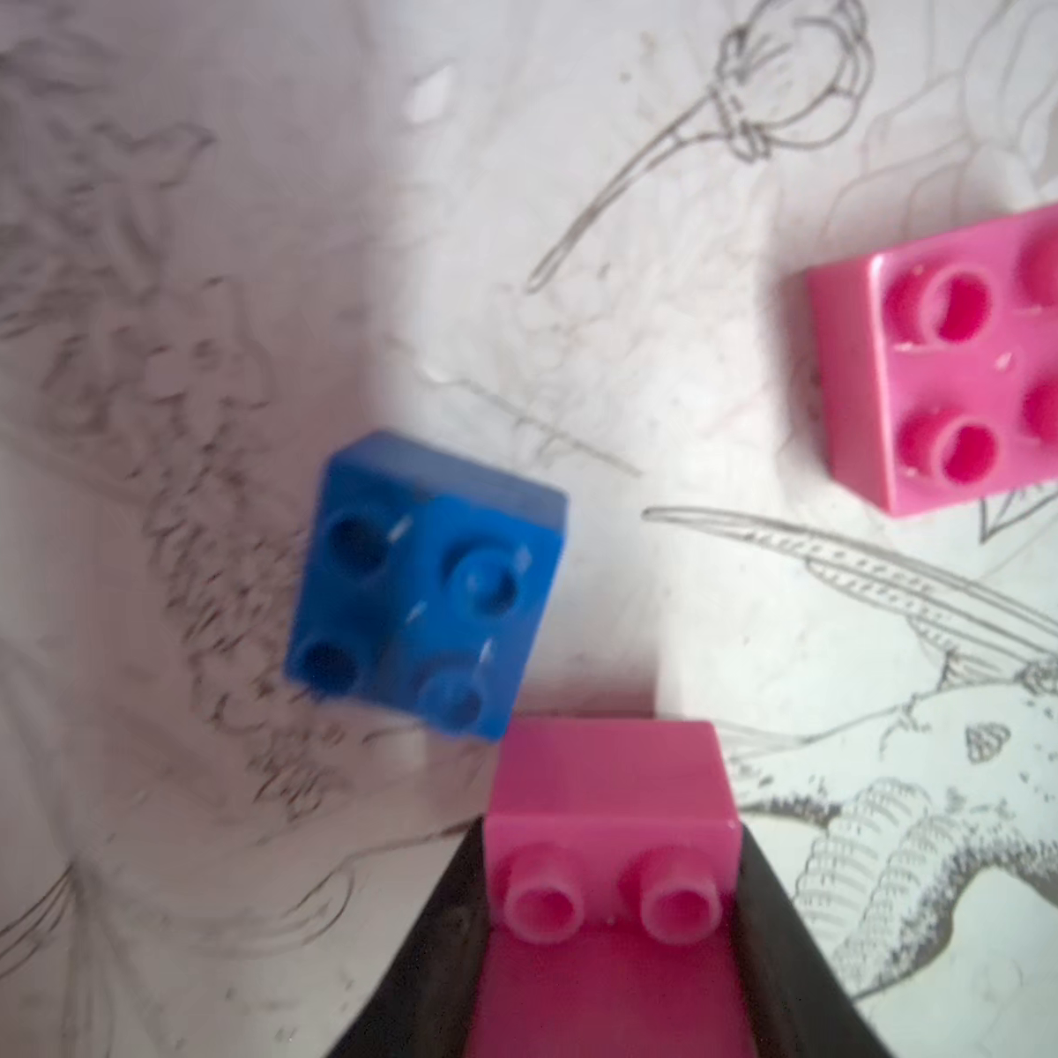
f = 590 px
**Question:** Jaw opening for the pink lego brick at pixel <613, 817>?
**Answer:** 3 centimetres.

**Question:** In this picture, how far from the camera is the pink lego brick at pixel <613, 817>?
[A] 24 centimetres
[B] 4 centimetres
[C] 7 centimetres
[D] 13 centimetres
**Answer:** C

